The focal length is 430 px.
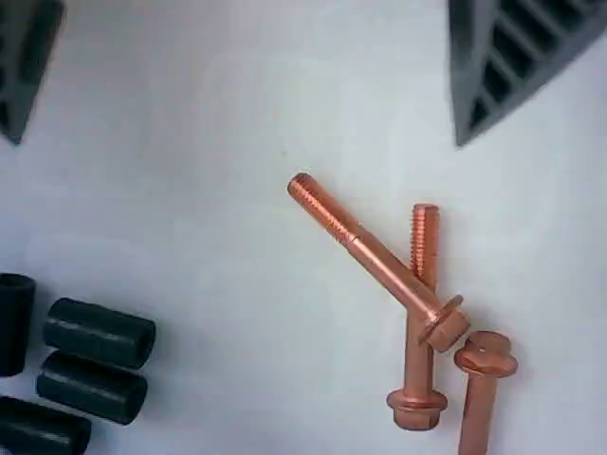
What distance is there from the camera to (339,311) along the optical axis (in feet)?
0.711

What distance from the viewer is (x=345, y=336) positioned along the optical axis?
21.6 cm
